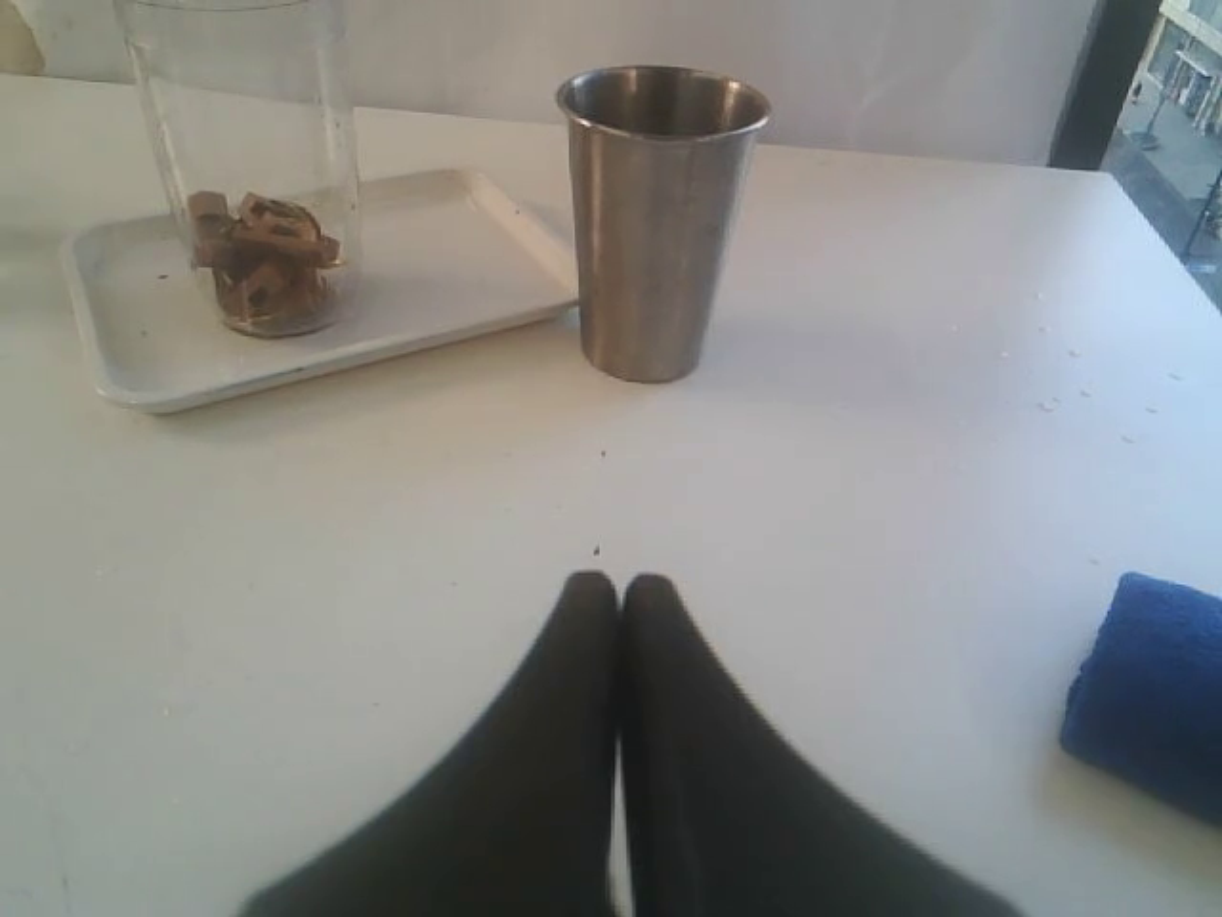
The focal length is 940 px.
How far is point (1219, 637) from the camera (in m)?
0.268
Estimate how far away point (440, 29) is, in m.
0.724
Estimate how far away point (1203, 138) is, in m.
2.547
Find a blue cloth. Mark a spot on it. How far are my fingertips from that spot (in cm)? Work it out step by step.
Where the fingertips would meet: pixel (620, 681), depth ≈ 12.0 cm
Blue cloth: pixel (1146, 694), depth ≈ 27.0 cm
Forward = object depth − fingertip depth = 27.0 − 12.0 = 15.0 cm
Right of the fingertips ≈ 15.1 cm
Down from the fingertips ≈ 4.5 cm
Straight-line distance = √(forward² + right² + down²) = √(15.0² + 15.1² + 4.5²) = 21.8 cm
